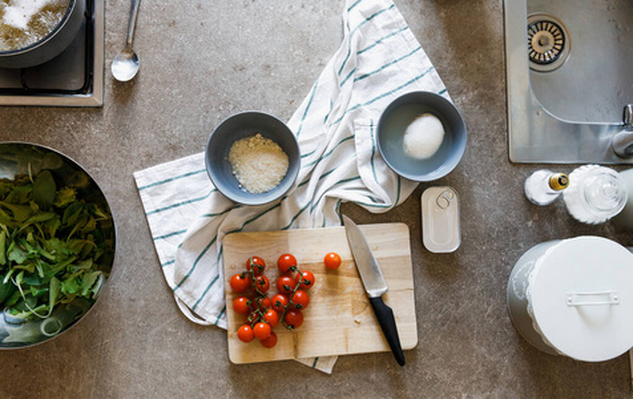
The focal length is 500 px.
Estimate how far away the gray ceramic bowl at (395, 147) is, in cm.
94.9
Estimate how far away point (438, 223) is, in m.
0.97
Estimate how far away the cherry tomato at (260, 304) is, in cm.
89.3
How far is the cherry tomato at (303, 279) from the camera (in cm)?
88.9
